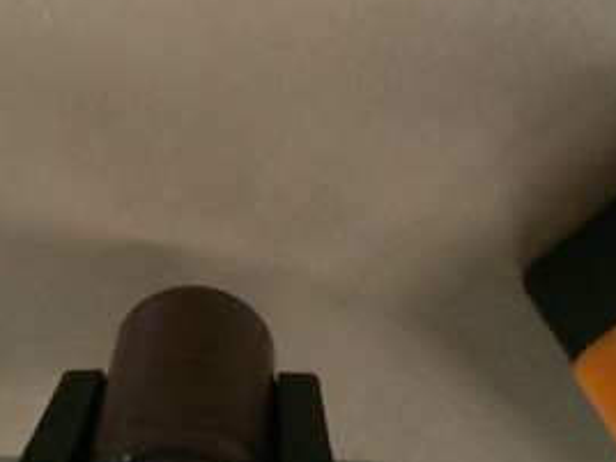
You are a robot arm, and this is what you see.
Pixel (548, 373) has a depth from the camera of 20cm.
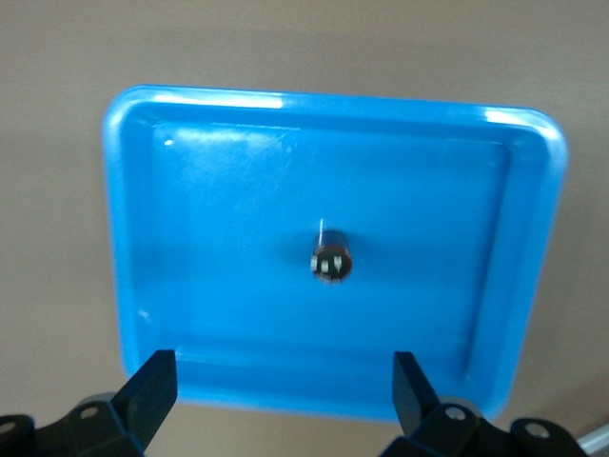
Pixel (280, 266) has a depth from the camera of 32cm.
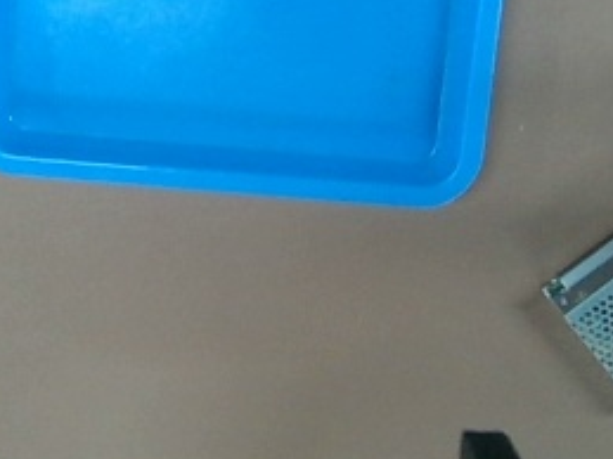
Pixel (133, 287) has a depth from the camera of 63cm.
